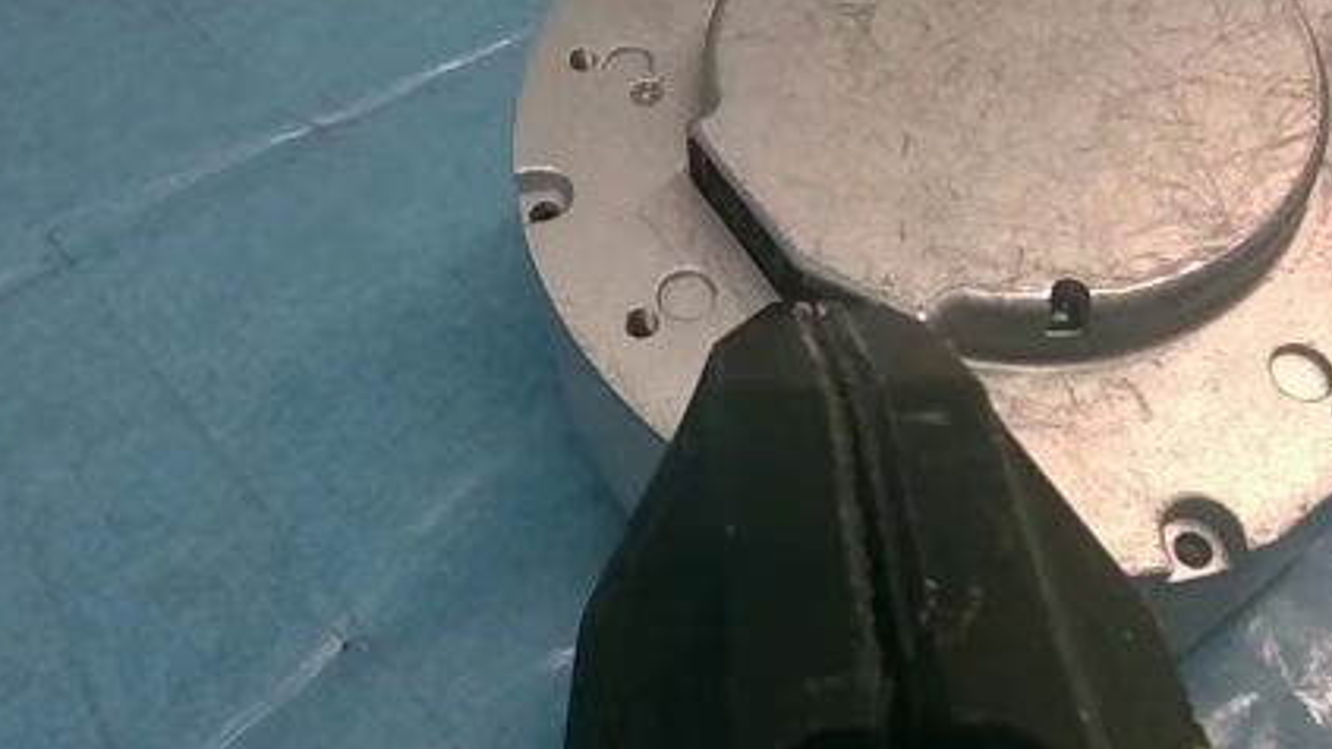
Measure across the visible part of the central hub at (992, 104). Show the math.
Real span: about 5.8 cm
Opposite edges: (709, 50), (1319, 167)
Span in pixels = sqrt((1319 - 709)^2 + (167 - 50)^2) = 621 px
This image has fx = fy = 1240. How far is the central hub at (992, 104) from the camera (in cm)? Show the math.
Distance from the camera = focal length * real span / span in pixels = 1240 * 5.8 / 621 = 11.6 cm
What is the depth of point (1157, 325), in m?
0.107
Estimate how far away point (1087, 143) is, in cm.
11.4
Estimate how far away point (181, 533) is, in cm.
13.3
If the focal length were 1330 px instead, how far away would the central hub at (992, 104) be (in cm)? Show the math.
Distance from the camera = focal length * real span / span in pixels = 1330 * 5.8 / 621 = 12.4 cm
